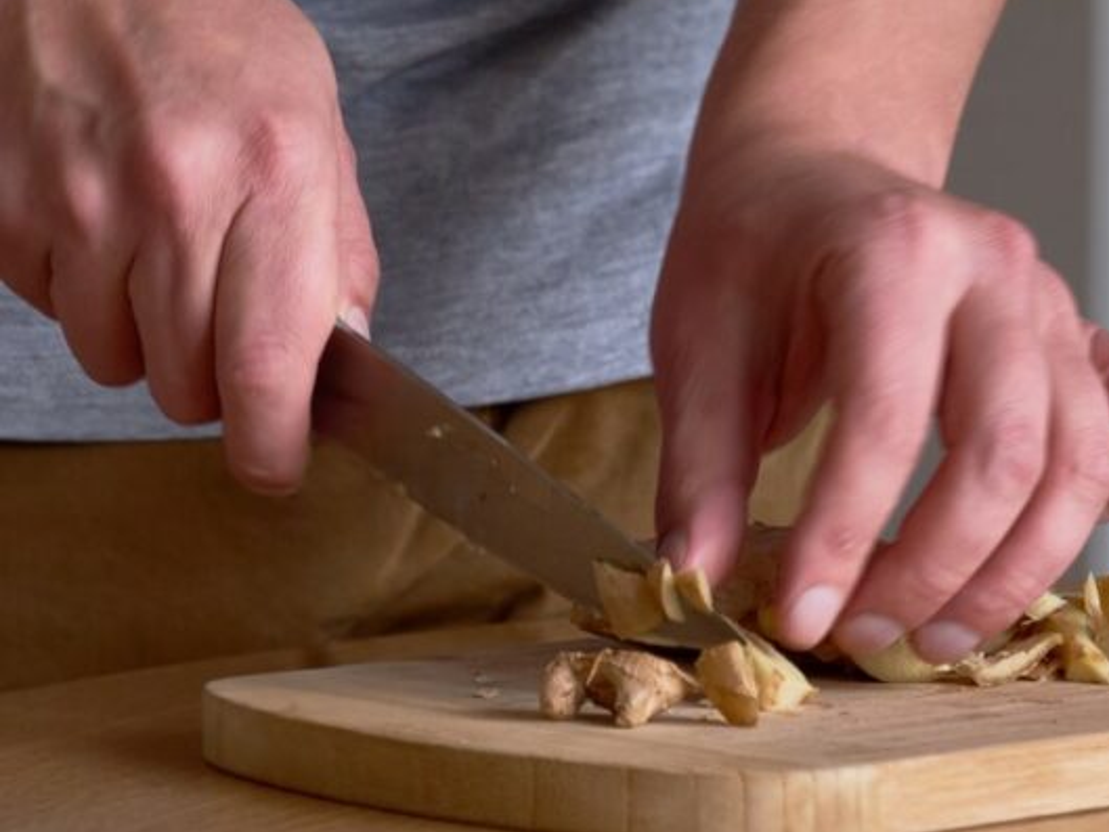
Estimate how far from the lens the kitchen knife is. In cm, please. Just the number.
119.8
